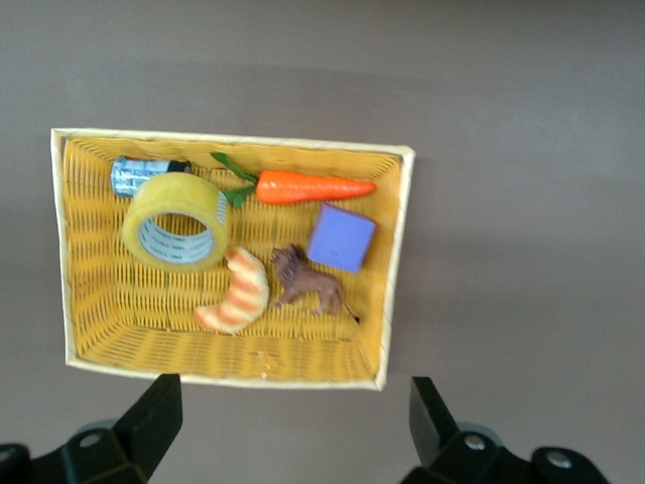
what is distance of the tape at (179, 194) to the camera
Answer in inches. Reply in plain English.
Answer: Roughly 15.8in from the viewpoint.
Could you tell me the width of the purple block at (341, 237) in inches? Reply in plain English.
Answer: About 2.5in, judging by the image.
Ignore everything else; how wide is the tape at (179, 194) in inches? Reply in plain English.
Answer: About 4.1in across.
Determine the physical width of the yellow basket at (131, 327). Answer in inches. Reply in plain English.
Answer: Close to 14.8in.
